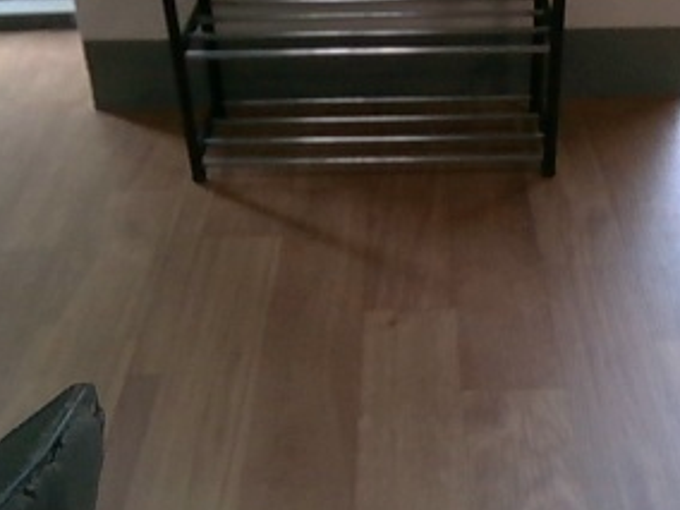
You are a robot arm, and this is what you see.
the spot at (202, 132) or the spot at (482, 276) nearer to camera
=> the spot at (482, 276)
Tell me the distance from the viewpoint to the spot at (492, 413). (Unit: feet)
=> 2.9 feet
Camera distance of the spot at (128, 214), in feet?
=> 3.9 feet
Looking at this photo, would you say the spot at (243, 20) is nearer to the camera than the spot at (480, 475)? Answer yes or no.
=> no
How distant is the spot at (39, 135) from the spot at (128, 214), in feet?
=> 0.9 feet
